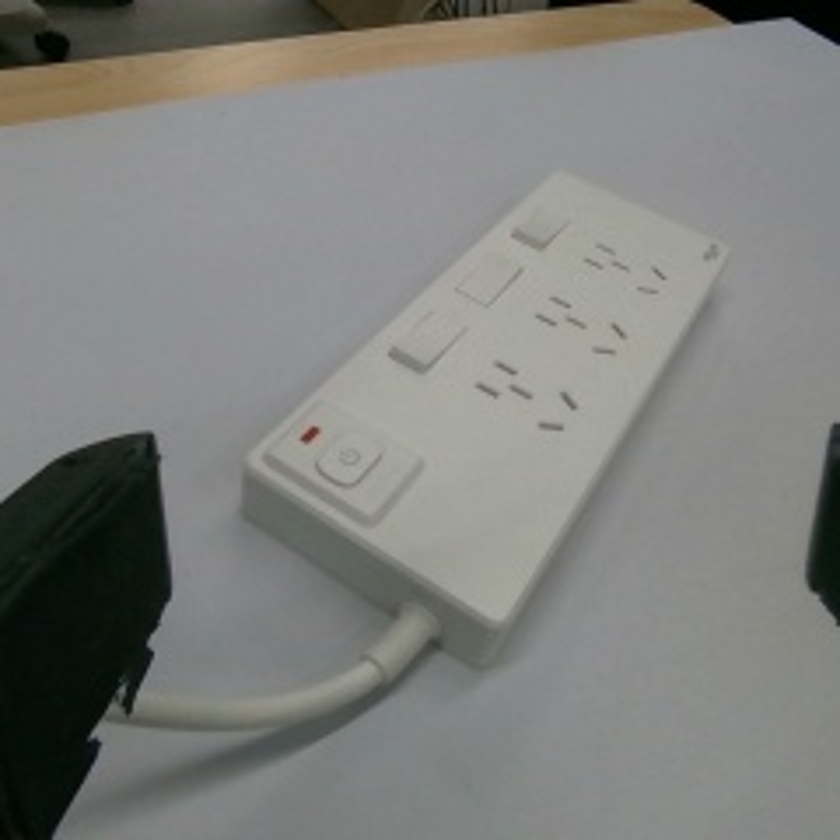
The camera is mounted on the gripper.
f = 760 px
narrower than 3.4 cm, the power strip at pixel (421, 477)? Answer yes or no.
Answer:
no
